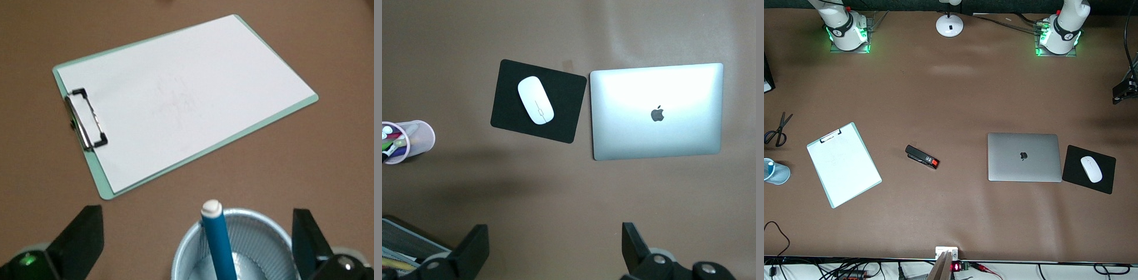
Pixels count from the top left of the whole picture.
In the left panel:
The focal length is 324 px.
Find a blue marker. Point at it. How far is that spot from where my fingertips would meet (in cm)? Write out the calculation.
Where the fingertips would meet: at (200, 215), depth ~ 16.4 cm
Blue marker: at (221, 254), depth ~ 23.1 cm
Forward = object depth - fingertip depth = 23.1 - 16.4 = 6.7 cm
Right of the fingertips ~ 1.1 cm
Down from the fingertips ~ 5.3 cm
Distance = sqrt(forward**2 + right**2 + down**2) = sqrt(6.7**2 + 1.1**2 + 5.3**2) = 8.6 cm
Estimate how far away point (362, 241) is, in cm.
33.0
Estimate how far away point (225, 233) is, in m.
0.23
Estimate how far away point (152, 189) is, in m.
0.35
